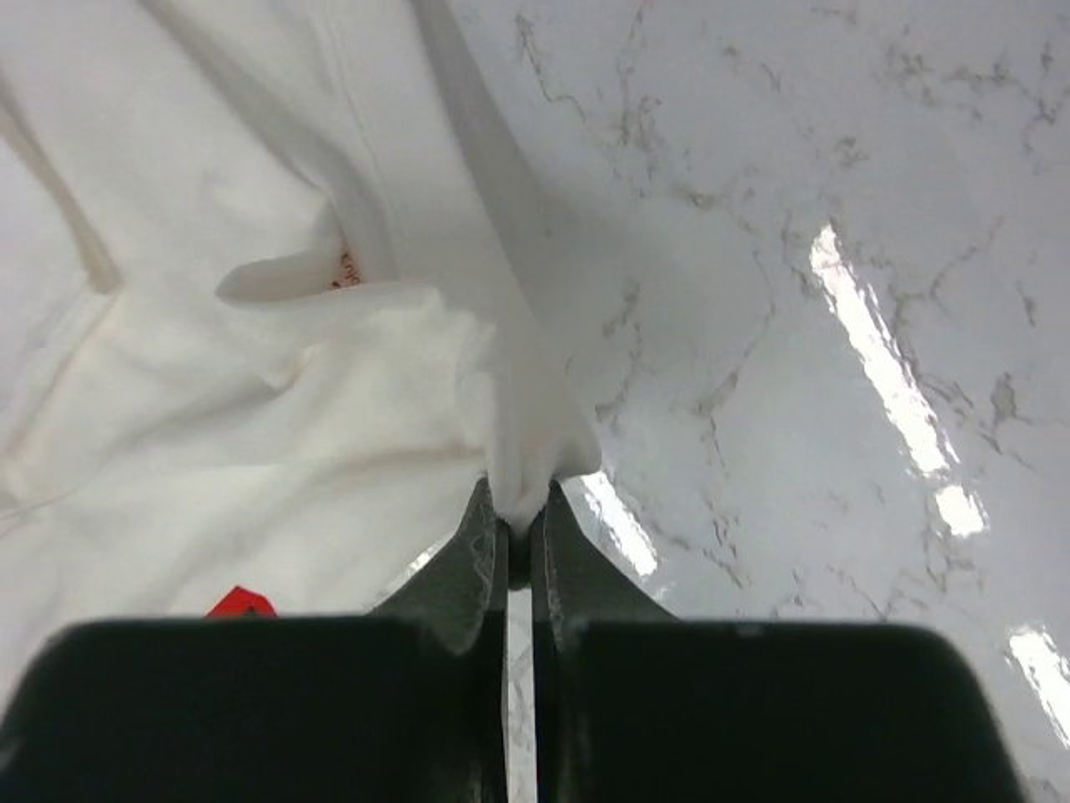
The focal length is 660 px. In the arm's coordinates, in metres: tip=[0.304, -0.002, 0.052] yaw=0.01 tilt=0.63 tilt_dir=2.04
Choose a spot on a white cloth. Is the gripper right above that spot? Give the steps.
White cloth: pixel (224, 422)
Going straight down, the gripper lands at: (571, 430)
Offset right in the picture ≈ -0.116 m
Offset up in the picture ≈ -0.007 m
Picture right, in the arm's axes = (cos(yaw), sin(yaw)) = (cos(0.01), sin(0.01)) = (1.000, 0.010)
Picture up, in the arm's axes = (-sin(yaw), cos(yaw)) = (-0.010, 1.000)
Move = offset right × picture right + offset up × picture up = -0.116 × (1.000, 0.010) + (-0.007) × (-0.010, 1.000) = (-0.116, -0.008) m
New position = tip + move = (0.304, -0.002) + (-0.116, -0.008) = (0.188, -0.010) m
Distance to move = √((-0.116)² + (-0.008)²) = 0.116 m
Lined up (within 0.02 m)? 0.116 ≥ 0.02, so no
